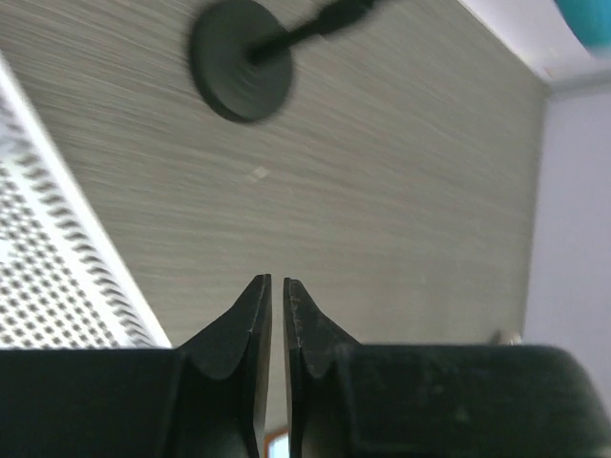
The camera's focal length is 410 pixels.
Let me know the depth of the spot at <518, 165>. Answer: The depth of the spot at <518, 165> is 79.0 centimeters.
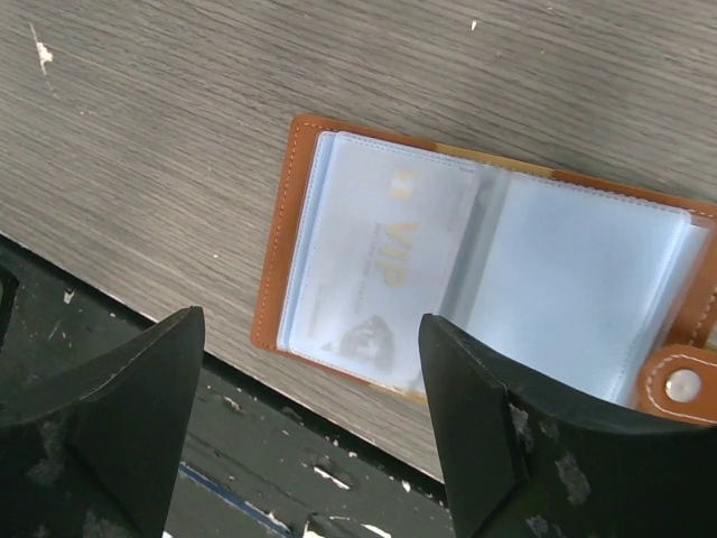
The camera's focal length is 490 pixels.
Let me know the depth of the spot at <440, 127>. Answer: The depth of the spot at <440, 127> is 18.6 centimeters.
